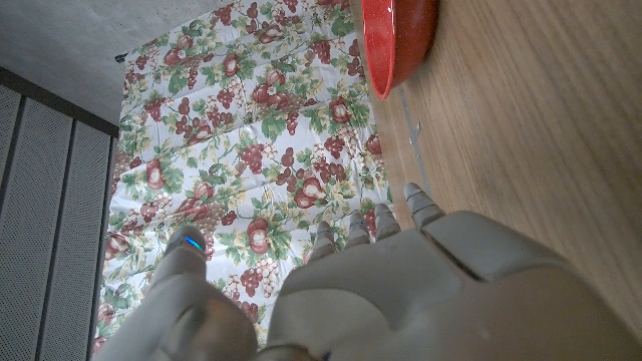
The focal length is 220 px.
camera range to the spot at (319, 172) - 66.1 centimeters
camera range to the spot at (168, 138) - 78.0 centimeters
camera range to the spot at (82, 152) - 128.5 centimeters
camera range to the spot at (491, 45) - 16.5 centimeters
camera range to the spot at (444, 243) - 6.8 centimeters
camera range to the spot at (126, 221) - 71.4 centimeters
